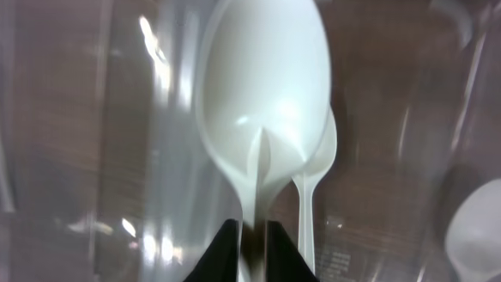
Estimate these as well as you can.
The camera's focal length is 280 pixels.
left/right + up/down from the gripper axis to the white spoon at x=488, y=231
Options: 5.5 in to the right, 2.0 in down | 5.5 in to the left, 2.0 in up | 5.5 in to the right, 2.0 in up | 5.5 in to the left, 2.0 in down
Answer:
5.5 in to the right, 2.0 in down
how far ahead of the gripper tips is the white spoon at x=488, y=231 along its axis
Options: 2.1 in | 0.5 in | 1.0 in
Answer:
2.1 in
